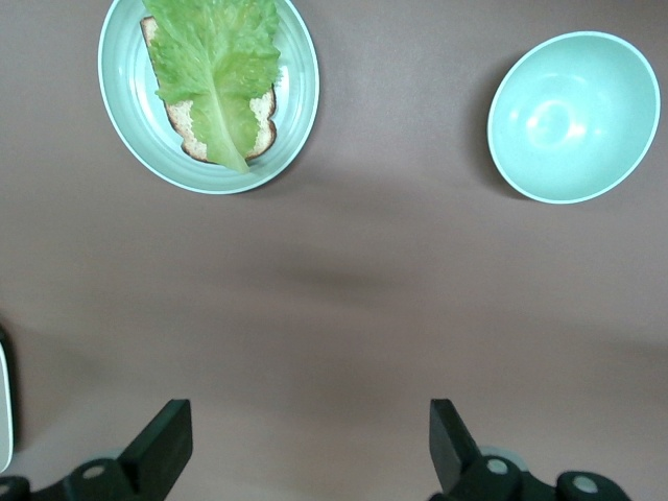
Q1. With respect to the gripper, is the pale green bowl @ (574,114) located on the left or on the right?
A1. right

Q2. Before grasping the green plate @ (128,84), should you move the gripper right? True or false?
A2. False

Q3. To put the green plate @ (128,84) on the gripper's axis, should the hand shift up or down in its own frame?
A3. up

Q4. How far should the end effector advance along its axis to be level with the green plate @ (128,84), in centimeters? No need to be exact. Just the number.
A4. 23

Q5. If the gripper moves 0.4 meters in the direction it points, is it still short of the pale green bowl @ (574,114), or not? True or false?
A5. False

